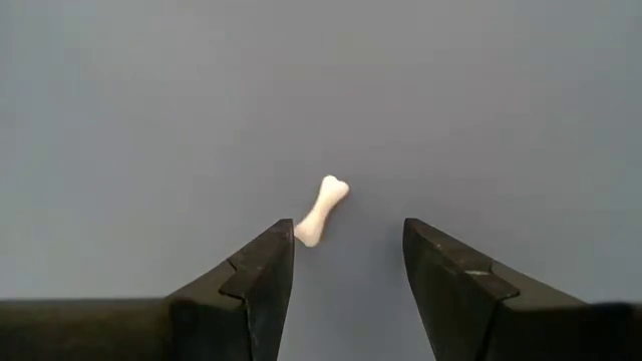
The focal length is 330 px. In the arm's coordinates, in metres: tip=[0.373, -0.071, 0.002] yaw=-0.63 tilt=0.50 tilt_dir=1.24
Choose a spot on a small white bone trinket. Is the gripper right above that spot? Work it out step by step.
Small white bone trinket: pixel (321, 212)
Where the gripper would land: (352, 232)
Offset right in the image ~ -0.011 m
Offset up in the image ~ 0.007 m
Image right, in the arm's axes = (cos(yaw), sin(yaw)) = (cos(-0.63), sin(-0.63)) = (0.808, -0.589)
Image up, in the arm's axes = (-sin(yaw), cos(yaw)) = (0.589, 0.808)
Move = offset right * image right + offset up * image up = -0.011 * (0.808, -0.589) + 0.007 * (0.589, 0.808) = (-0.005, 0.012) m
New position = tip + move = (0.373, -0.071) + (-0.005, 0.012) = (0.368, -0.059) m
Distance to move = sqrt((-0.005)**2 + 0.012**2) = 0.013 m
Lined up (within 0.02 m)? 0.013 < 0.02, so yes
